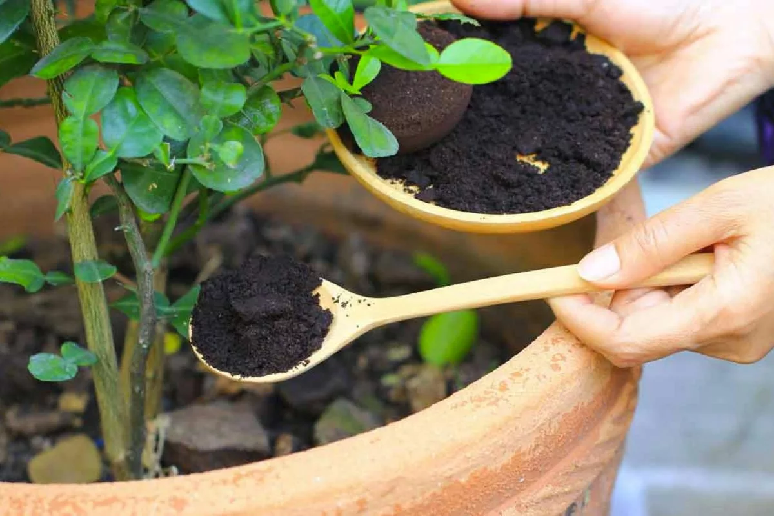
Query: Of the coffee grounds on spoon at <259, 317> and the small rock at <214, 438>, which sits deeper in the scene?
Options: the small rock | the coffee grounds on spoon
Result: the small rock
Query: Looking at the coffee grounds on spoon at <259, 317>, how wide is it?
Options: 158 mm | 50 mm | 73 mm | 108 mm
Result: 50 mm
Query: What does the wooden spoon at <453, 299> measure lengthwise?
Options: 106 mm | 56 mm | 30 mm | 199 mm
Result: 199 mm
Query: i need the depth for the plant branch at <142, 331>
Options: 838 mm | 262 mm | 468 mm
Result: 468 mm
